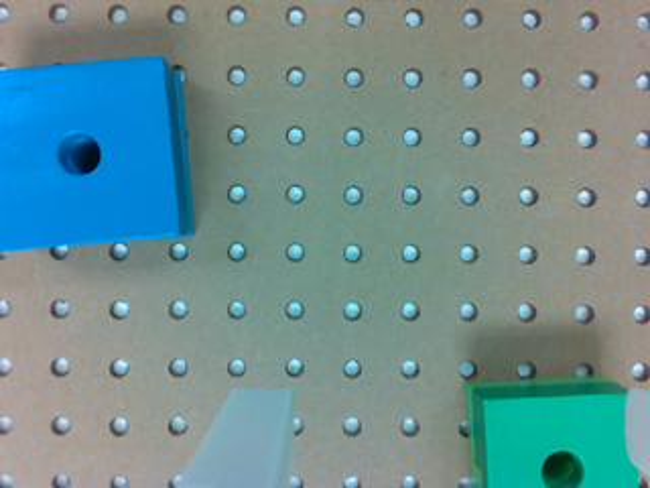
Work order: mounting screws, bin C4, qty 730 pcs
[request] Depth to the green block located at <549, 432>, please. Report lengths in millimeters.
[reply] 244 millimeters
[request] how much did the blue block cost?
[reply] Can't tell the price from a photo.
[request] The spot at <586, 106> is how far from the camera in millimeters?
[reply] 272 millimeters
[request] How far apart, point to point, are the spot at <543, 165> and the spot at <429, 379> in millimeters?
[reply] 105 millimeters
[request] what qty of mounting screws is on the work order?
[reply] 730 pcs
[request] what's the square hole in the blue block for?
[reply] The hole visible in the blue block is round, not square.
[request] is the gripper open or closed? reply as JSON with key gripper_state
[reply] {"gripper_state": "open"}
[request] Next, the distance between the spot at <120, 151> and the green block located at <549, 432>. Report lengths in millimeters.
[reply] 199 millimeters
